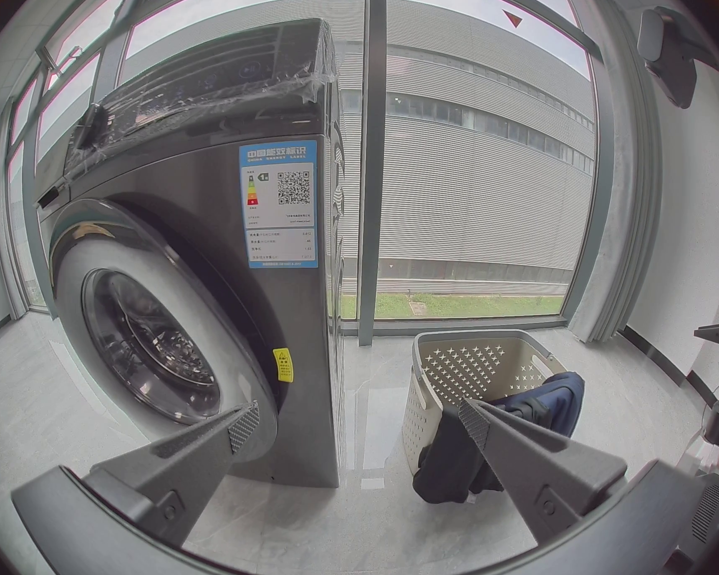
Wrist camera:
> Report the depth value at the point at (471, 278). Answer in m.
The depth is 1.097 m.
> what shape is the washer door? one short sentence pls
The washer door is round.
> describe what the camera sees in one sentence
A gripper is in front of a dark front-loading washing machine and a light basket with dark clothes hanging over its edge, next to large windows facing another building.
> The point at (247, 380) — depth? Answer in m.
The depth is 0.202 m.
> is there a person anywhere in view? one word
No
